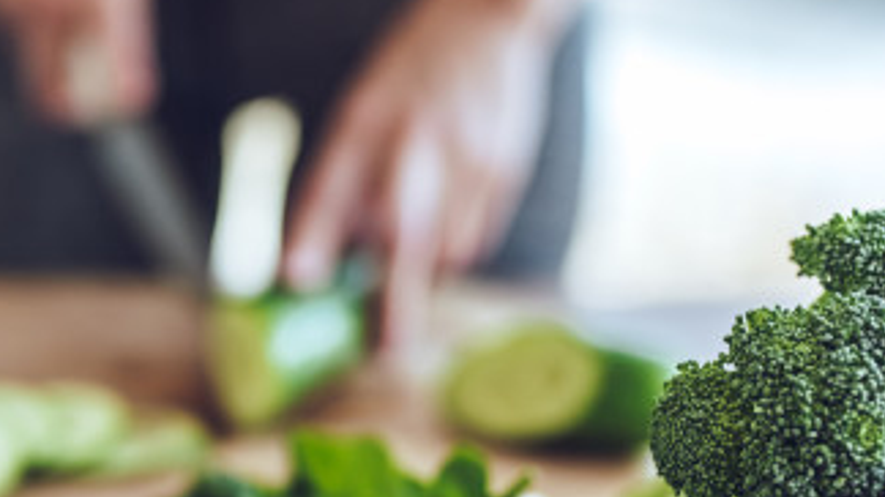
What is the true 3D distance from the broccoli floret at x=834, y=383 to the kitchen knife at x=137, y=170, in centimetres? Answer: 46.8 cm.
What's the z-distance of the kitchen knife at x=137, y=170 from the camera, in centimetres? Answer: 88.6 cm.
What's the camera's distance to the sliced cucumber at x=553, y=389, in centimetres? Answer: 80.2 cm.
Give your best guess for how wide the sliced cucumber at x=553, y=389 is. Use centimetres. Answer: 4.0 cm.
